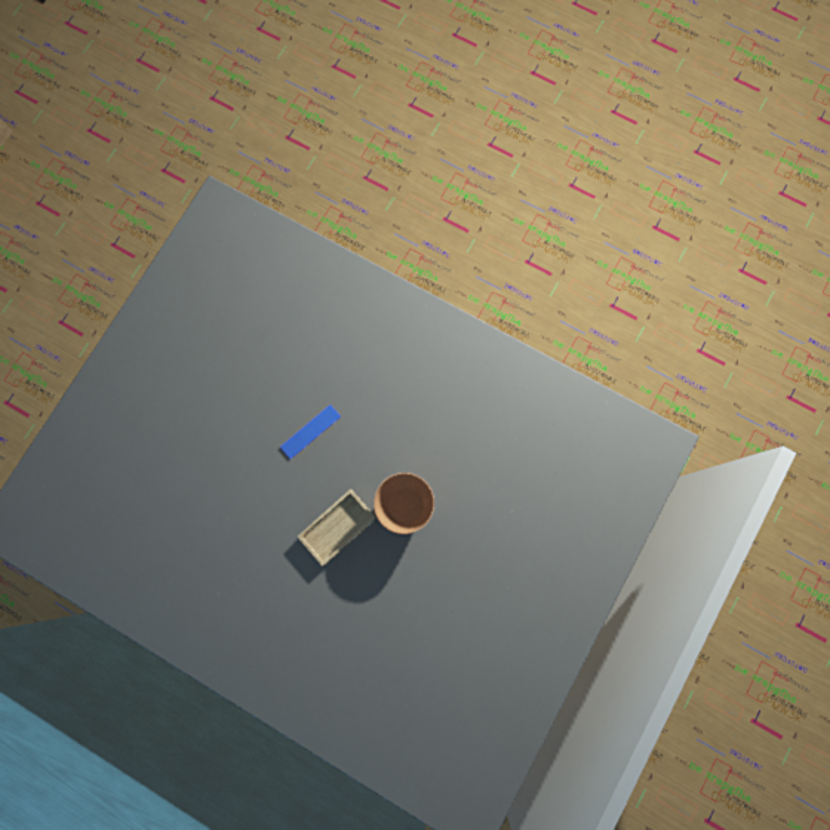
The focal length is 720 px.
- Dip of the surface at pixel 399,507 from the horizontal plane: 1°
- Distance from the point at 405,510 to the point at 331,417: 192 mm
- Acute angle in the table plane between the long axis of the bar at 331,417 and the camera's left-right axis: 41°
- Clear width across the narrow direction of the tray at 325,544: 52 mm
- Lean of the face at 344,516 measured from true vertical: 90°
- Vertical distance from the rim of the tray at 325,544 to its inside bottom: 15 mm
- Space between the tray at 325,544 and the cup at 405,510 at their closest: 14 mm
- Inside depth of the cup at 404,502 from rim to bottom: 62 mm
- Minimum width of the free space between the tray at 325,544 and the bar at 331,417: 102 mm
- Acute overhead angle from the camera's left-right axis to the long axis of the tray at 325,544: 42°
